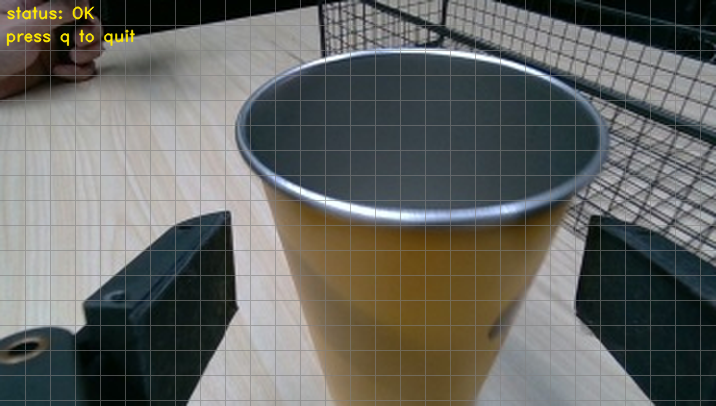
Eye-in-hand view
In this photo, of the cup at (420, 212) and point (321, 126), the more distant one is point (321, 126).
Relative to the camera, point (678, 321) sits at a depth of 0.069m.
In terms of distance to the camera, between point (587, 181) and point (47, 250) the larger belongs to point (47, 250).
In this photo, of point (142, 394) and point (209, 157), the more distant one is point (209, 157).
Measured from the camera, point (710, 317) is 0.063m away.
